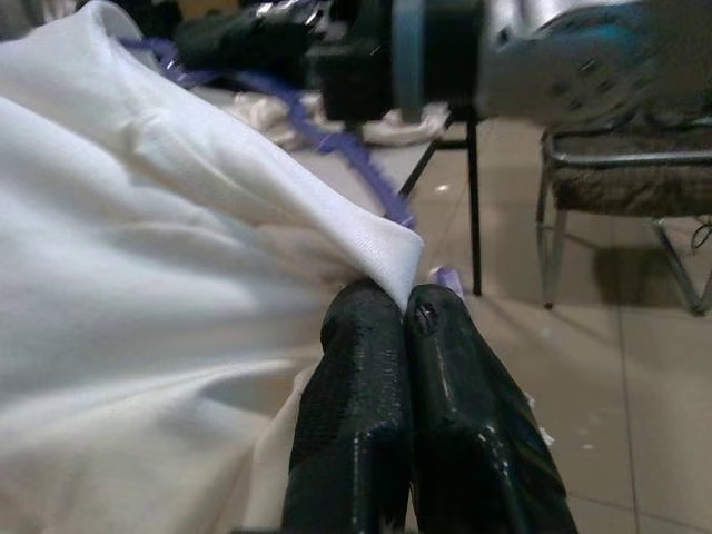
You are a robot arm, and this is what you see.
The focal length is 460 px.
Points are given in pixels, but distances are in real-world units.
What's the length of the vector from pixel (681, 56) to pixel (183, 218)? Round it.
around 18 centimetres

Distance between pixel (307, 185) and pixel (338, 274) please
Round it.
around 2 centimetres

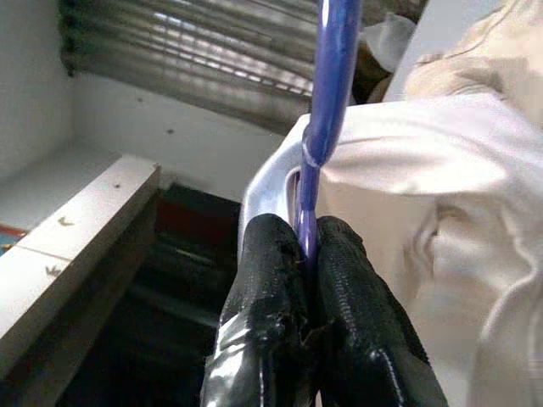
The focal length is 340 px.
What's the length of the vector from pixel (476, 14) to pixel (324, 294)? Round it.
around 51 centimetres

Distance between pixel (271, 265) and pixel (348, 236) please
Round it.
around 2 centimetres

